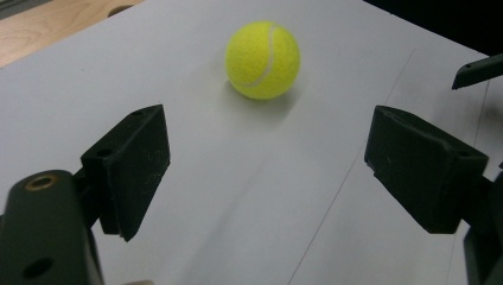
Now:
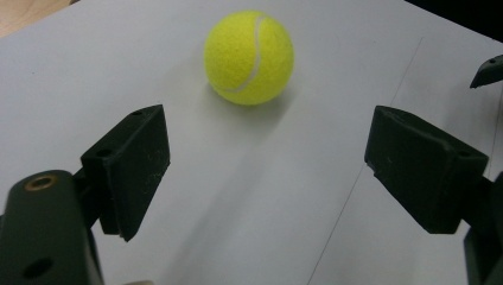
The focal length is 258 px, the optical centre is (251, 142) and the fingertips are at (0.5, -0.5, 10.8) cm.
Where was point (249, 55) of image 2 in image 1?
[264, 56]
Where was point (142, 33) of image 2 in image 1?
[170, 40]
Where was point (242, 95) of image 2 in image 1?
[257, 89]
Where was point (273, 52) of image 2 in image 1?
[283, 54]
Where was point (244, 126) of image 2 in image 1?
[256, 119]
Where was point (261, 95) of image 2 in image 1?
[272, 90]
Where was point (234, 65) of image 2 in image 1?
[251, 64]
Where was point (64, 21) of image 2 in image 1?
[99, 32]
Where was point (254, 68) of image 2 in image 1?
[268, 66]
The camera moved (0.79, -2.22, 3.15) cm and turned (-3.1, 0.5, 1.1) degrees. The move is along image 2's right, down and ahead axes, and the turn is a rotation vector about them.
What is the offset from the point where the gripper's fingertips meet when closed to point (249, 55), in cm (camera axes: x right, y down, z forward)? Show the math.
Match in image 1: (264, 56)
Lens distortion: small
Without the rotation = (264, 56) rotated by (3.1, -0.5, -1.1) degrees = (260, 40)
Shift in y = 40 - 55 = -15 px
Pixels from centre = 40 - 142 = -102 px
Depth = (focal length * move down - pixels from centre * move ahead) / shift = (258 * (-2.22) - (-102) * 3.15) / (-15) = (-572.76 - (-321.3)) / (-15) = -251.46 / (-15) = 16.8 cm
Right of the camera = (x - centre x) * depth / focal length = (249 - 251) * 16.8 / 258 = -0.1 cm
Down from the camera = (y - centre y) * depth / focal length = (55 - 142) * 16.8 / 258 = -5.7 cm
From the fingertips = (right, down, depth) - fingertips = (-0.1, -5.7, 16.8) - (0.5, -0.5, 10.8) = (-0.6, -5.2, 6.0) cm
Between the fingers? no
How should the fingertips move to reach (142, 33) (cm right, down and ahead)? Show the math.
Match in image 1: (170, 40)
Lens distortion: small
Without the rotation = (170, 40) rotated by (3.1, -0.5, -1.1) degrees = (163, 25)
Shift in x = 163 - 142 = 21 px
Pixels from centre = 163 - 251 = -88 px
Depth = (focal length * move right - pixels from centre * move ahead) / shift = (258 * 0.79 - (-88) * 3.15) / 21 = (203.82 - (-277.2)) / 21 = 481.02 / 21 = 22.9 cm
Right of the camera = (x - centre x) * depth / focal length = (142 - 251) * 22.9 / 258 = -9.7 cm
Down from the camera = (y - centre y) * depth / focal length = (33 - 142) * 22.9 / 258 = -9.7 cm
From the fingertips = (right, down, depth) - fingertips = (-9.7, -9.7, 22.9) - (0.5, -0.5, 10.8) = (-10.2, -9.2, 12.1) cm
Between the fingers? no
